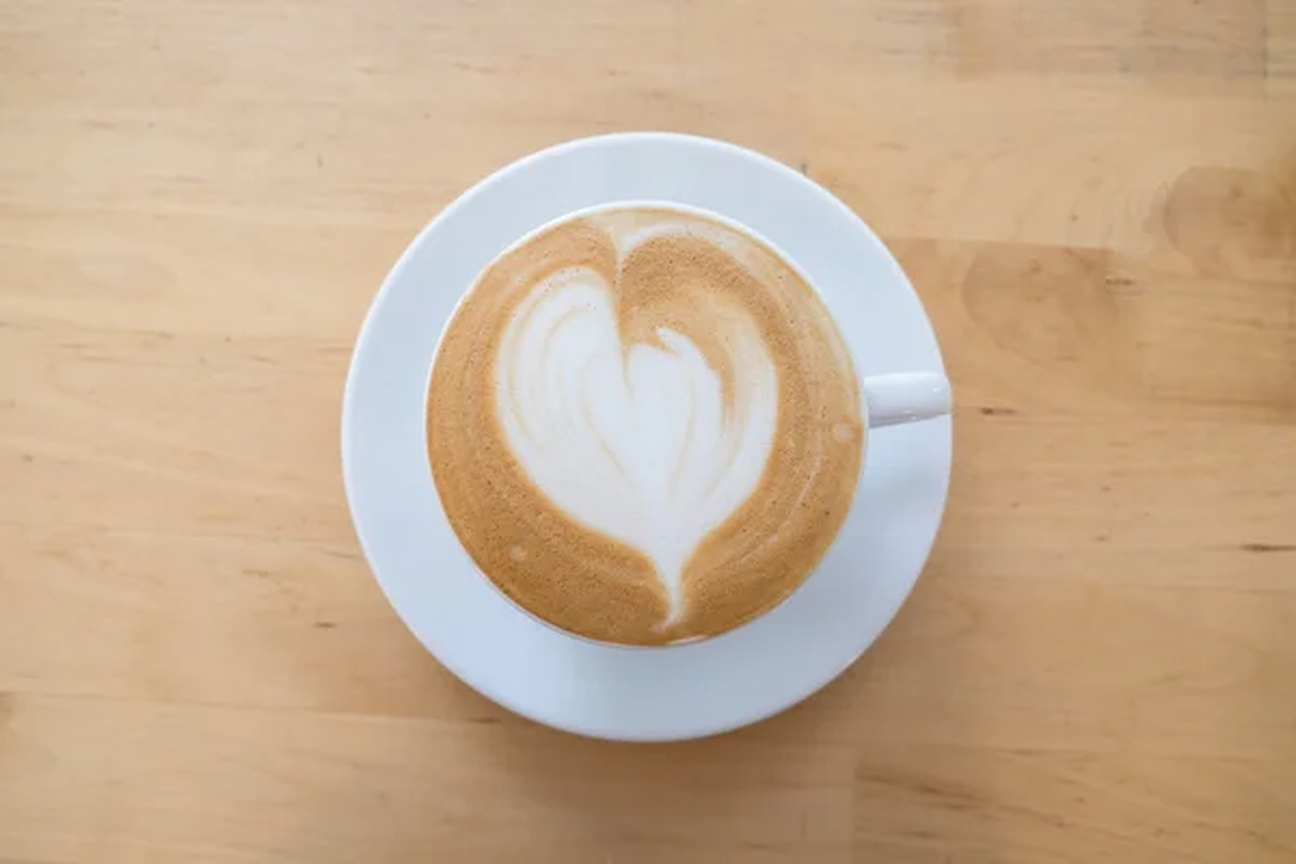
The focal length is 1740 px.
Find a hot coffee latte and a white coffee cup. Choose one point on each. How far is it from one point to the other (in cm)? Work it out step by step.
Hot coffee latte: at (644, 424), depth: about 40.6 cm
White coffee cup: at (873, 387), depth: about 42.0 cm
Gap in the image plane: about 5.6 cm
Depth gap = 42.0 - 40.6 = 1.4 cm
Total distance = sqrt(gap in the image plane^2 + depth gap^2) = sqrt(5.6^2 + 1.4^2) = 5.8 cm
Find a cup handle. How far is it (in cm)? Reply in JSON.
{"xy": [906, 398], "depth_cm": 42.1}
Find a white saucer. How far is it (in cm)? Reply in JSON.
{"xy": [571, 662], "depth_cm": 44.3}
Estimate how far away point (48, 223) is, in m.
0.496
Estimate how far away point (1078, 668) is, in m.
0.482
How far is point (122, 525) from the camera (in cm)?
48.7
